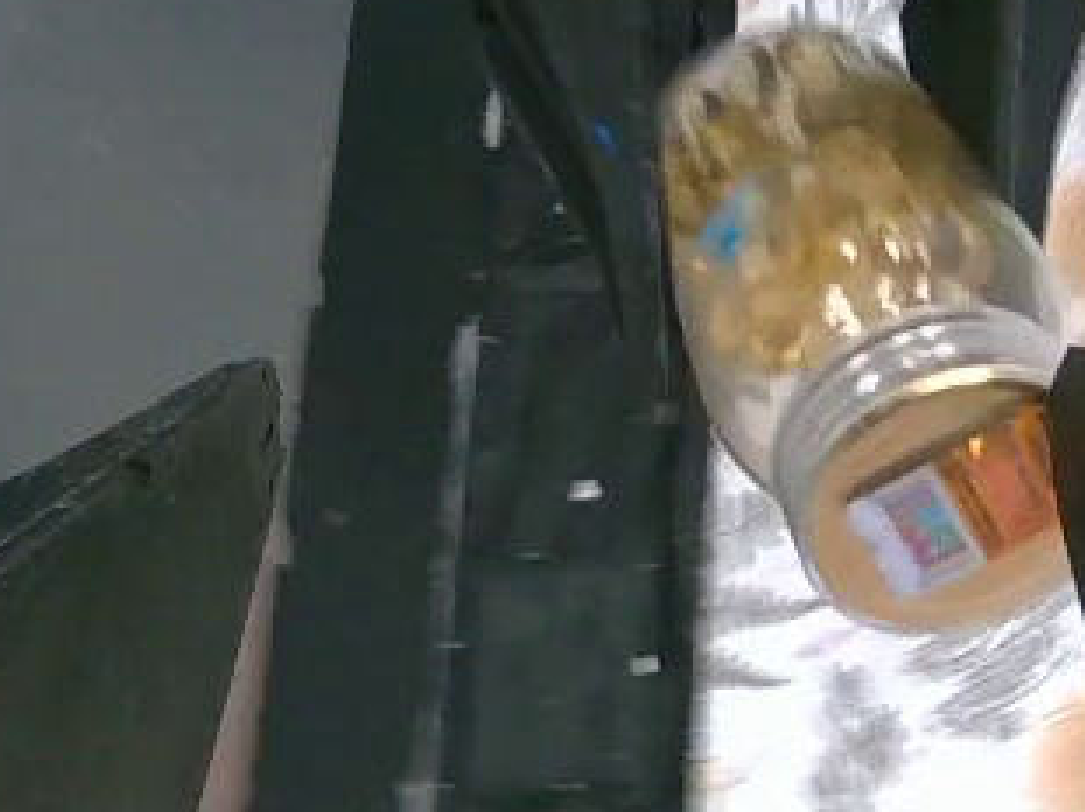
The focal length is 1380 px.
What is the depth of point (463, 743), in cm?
38.5
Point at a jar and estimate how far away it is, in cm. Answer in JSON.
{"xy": [869, 302], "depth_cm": 17.0}
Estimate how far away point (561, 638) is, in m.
0.39
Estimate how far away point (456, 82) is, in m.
0.46
